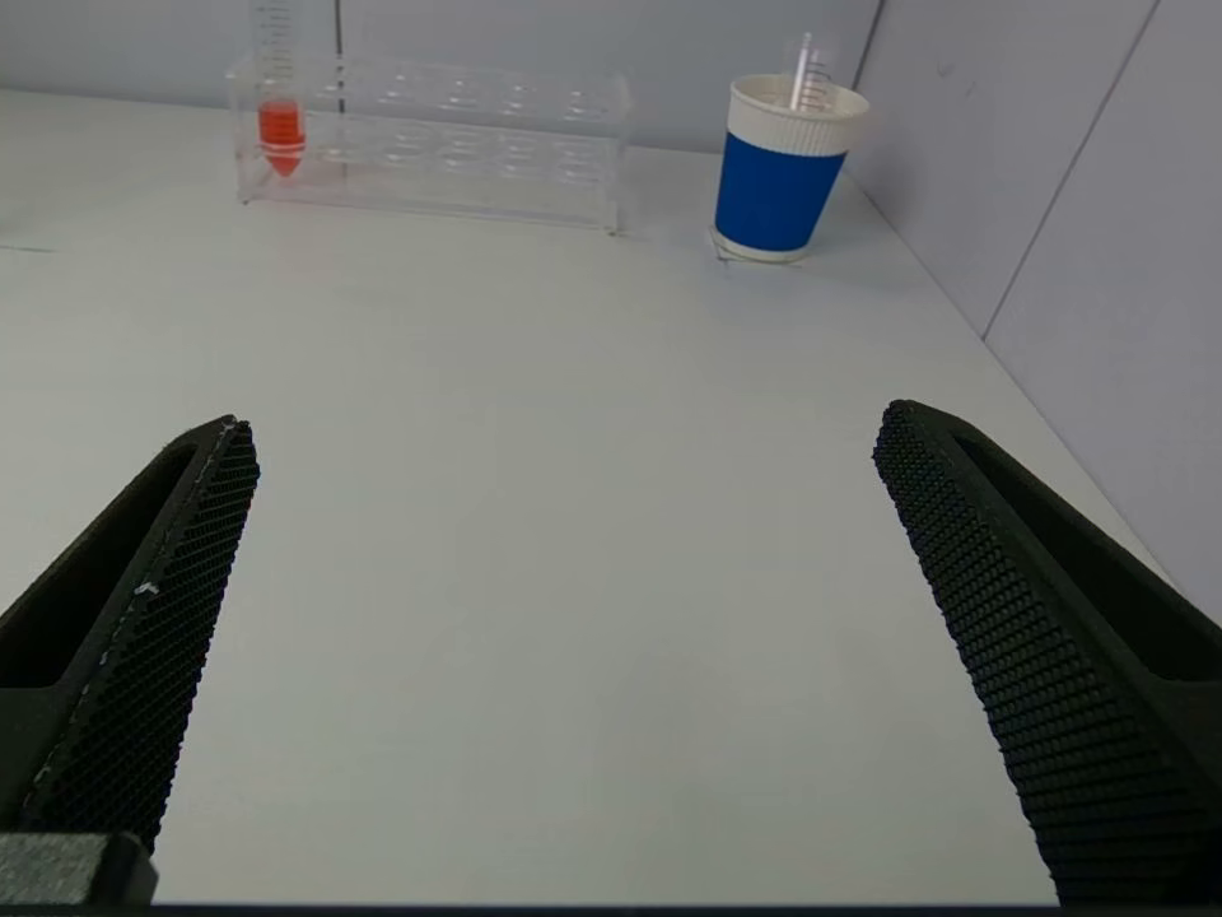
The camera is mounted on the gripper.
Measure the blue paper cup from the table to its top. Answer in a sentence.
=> In this pose, the height of the blue paper cup is 9 cm.
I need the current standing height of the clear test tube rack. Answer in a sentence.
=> The clear test tube rack rises 3 cm from the table.
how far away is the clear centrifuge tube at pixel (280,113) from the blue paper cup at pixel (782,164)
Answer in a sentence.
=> Measured in 3D, the distance from the blue paper cup at pixel (782,164) to the clear centrifuge tube at pixel (280,113) is 29 cm.
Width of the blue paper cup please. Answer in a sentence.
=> Edge to edge, the blue paper cup spans 6 cm.
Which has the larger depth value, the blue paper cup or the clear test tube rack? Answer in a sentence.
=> Comparing the clear test tube rack and the blue paper cup, the more distant object is the clear test tube rack.
